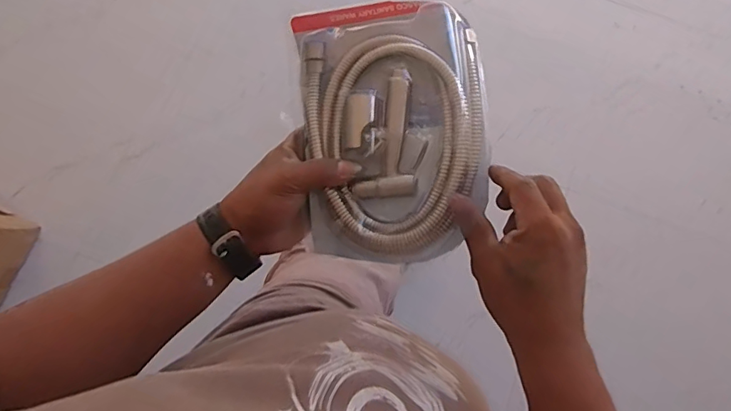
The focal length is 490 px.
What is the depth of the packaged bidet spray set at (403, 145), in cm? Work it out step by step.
Endpoints: (388, 0), (388, 263)
Actual size ≈ 23.2 cm
Size in the image = 263 - 0 = 263 px
Distance from the camera = focal length * actual size / size in the image = 490 * 23.2 / 263 = 43.2 cm
